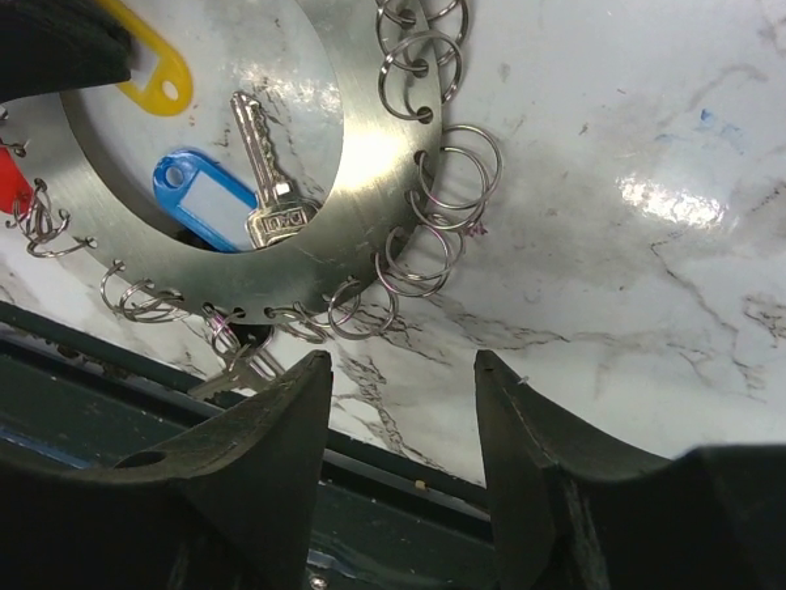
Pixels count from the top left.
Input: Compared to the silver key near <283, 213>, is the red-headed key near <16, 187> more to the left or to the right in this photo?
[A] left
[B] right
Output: A
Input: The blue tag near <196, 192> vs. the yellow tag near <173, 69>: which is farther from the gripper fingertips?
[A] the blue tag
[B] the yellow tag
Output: B
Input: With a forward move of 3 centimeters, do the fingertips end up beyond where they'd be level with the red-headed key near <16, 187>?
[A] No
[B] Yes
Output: A
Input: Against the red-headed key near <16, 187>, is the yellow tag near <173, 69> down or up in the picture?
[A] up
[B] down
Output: A
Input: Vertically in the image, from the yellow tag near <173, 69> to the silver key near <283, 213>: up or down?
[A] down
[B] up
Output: A
